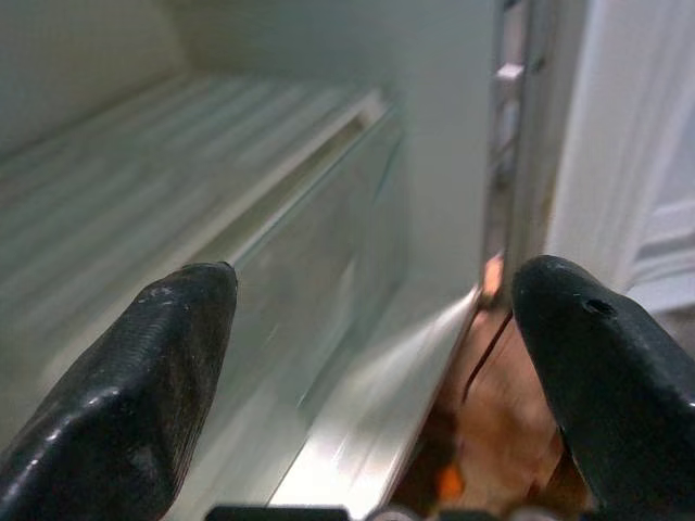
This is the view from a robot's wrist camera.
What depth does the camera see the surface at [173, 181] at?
0.290 metres

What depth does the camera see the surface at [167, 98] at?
0.406 metres

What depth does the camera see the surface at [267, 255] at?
0.293 metres

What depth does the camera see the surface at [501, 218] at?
0.450 metres

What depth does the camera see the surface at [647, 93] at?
0.289 metres

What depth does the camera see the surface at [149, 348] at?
0.064 metres

